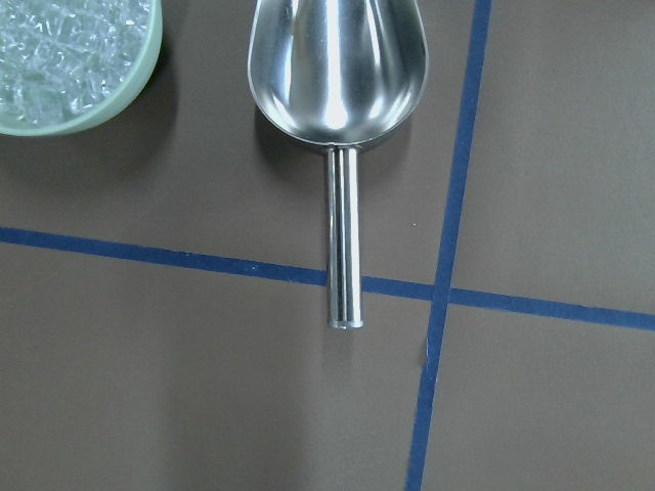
Determine whether the surface at (381, 216) is positioned at a distance of less than 100 mm from the camera.
no
how far away is the surface at (82, 237) from the camera in this shot
Report lengths in millimetres. Just the number.
300
The surface at (571, 59) closer than 420 mm to the lens?
yes
